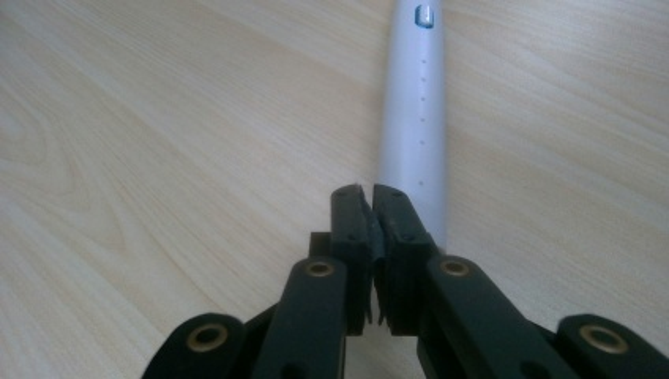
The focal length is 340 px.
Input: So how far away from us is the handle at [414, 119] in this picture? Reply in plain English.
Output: That's 0.126 m.
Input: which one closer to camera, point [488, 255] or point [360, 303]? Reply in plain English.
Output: Point [360, 303], I think.
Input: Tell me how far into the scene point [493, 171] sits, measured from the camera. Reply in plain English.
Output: Roughly 0.140 m.
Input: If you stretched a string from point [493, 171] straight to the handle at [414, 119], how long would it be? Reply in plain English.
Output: Around 0.042 m.
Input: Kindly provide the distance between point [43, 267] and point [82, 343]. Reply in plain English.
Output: I get 0.043 m.
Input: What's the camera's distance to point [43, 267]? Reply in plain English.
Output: Approximately 0.148 m.
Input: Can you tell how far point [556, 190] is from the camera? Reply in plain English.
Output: Estimated at 0.133 m.
